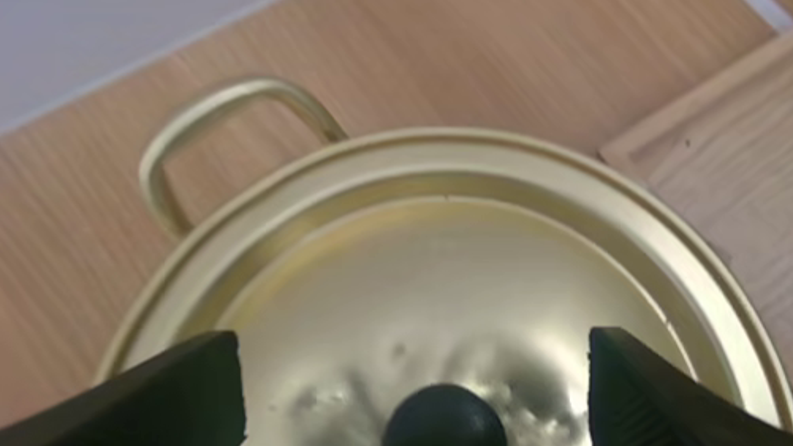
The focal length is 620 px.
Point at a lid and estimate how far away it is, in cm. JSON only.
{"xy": [439, 241], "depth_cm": 17.0}
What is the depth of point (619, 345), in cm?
10.4
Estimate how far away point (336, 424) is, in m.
0.15
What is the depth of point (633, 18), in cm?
28.8
